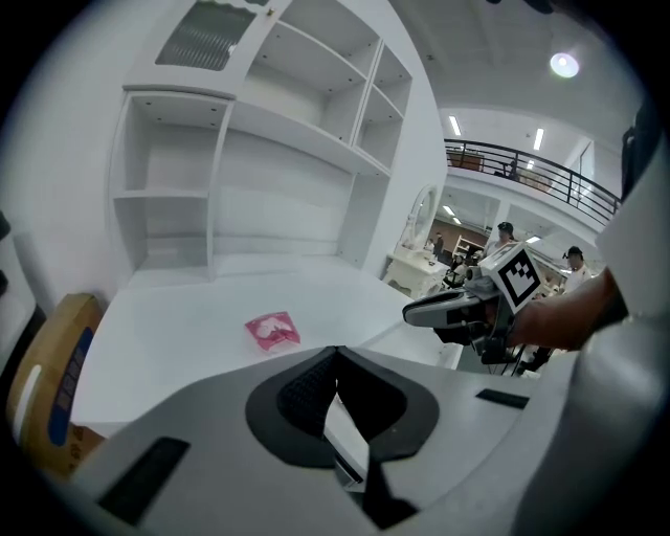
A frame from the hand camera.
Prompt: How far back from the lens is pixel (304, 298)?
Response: 47.1 cm

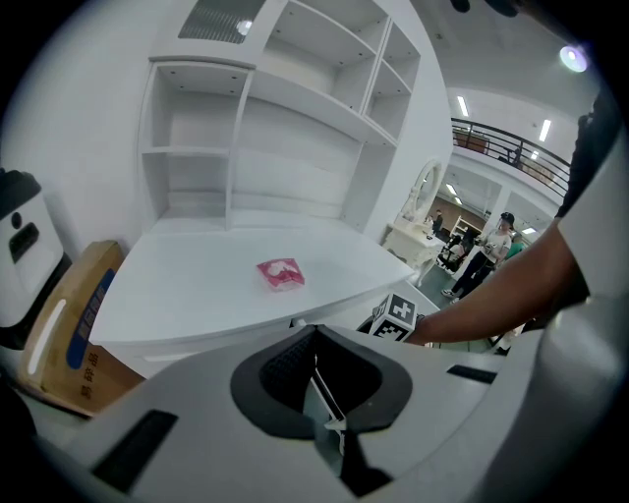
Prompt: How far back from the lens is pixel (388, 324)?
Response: 24.1 cm

